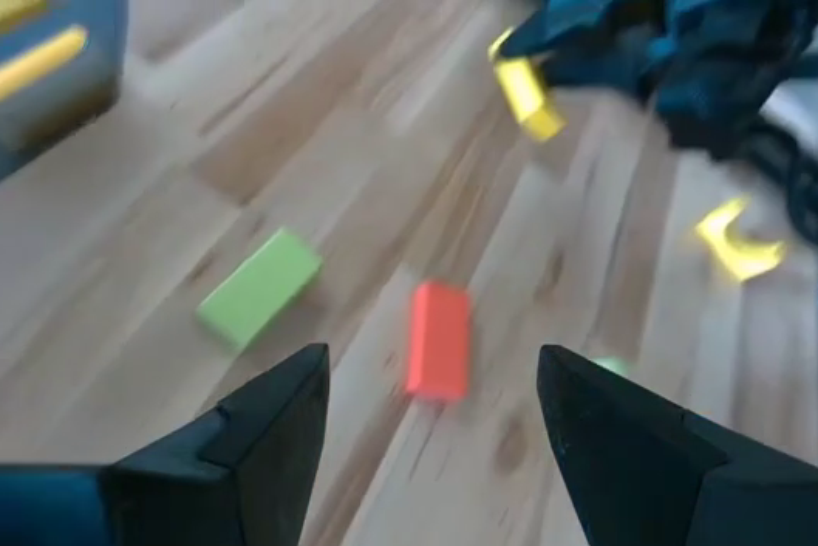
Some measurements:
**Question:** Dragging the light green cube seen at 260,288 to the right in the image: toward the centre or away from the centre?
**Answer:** toward the centre

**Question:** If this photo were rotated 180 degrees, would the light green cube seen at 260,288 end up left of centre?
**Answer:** no

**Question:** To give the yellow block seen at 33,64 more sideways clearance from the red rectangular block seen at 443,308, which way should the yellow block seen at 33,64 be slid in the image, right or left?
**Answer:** left

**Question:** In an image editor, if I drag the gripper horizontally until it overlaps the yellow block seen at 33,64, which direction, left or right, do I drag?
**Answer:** left

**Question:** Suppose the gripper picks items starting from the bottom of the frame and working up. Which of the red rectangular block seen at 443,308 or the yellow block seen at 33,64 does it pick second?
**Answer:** the yellow block

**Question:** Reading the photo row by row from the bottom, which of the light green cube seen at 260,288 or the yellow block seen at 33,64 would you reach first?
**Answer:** the light green cube

